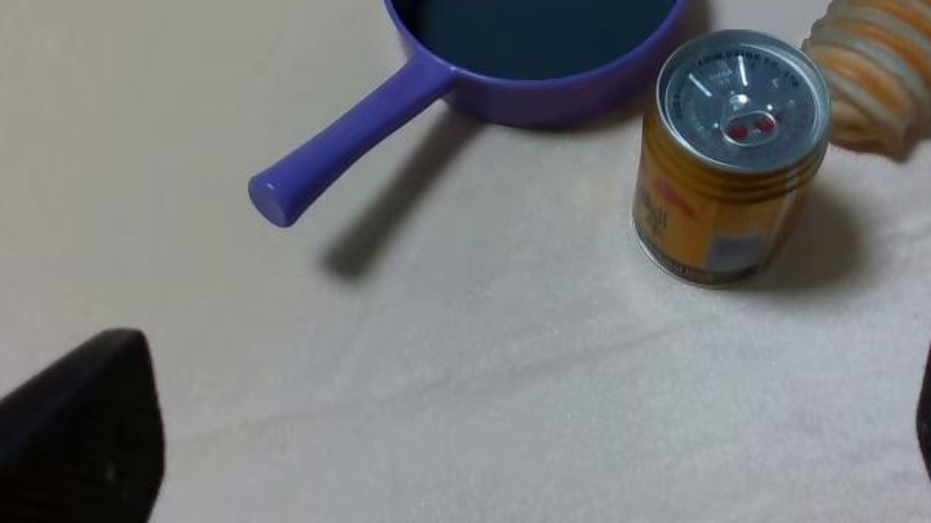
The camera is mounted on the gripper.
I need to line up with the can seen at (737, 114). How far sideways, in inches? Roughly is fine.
I'd say 3 inches right.
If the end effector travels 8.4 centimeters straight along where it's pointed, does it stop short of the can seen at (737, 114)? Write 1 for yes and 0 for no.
1
